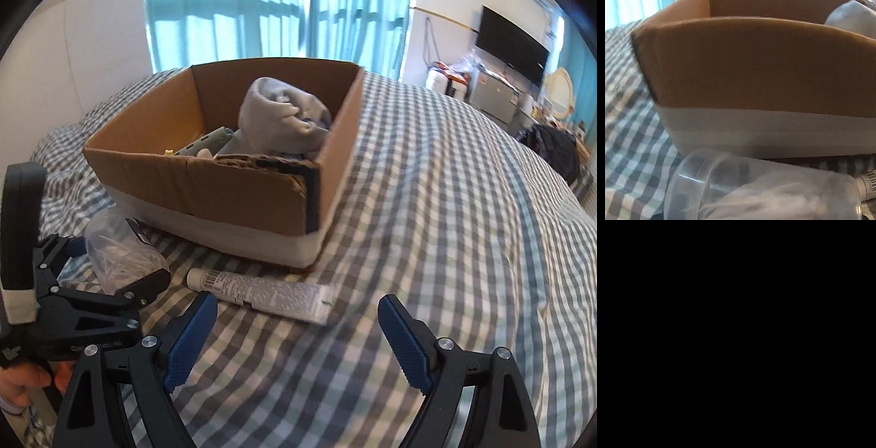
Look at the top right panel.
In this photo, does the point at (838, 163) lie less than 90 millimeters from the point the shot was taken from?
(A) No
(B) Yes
A
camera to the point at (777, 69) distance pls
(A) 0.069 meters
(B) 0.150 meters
A
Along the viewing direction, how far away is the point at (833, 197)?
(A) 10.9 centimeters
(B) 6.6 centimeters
B
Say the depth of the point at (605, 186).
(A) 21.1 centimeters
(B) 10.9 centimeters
B
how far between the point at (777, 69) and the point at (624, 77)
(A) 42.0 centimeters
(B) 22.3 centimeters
B
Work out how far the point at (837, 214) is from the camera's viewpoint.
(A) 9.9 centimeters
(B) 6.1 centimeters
B
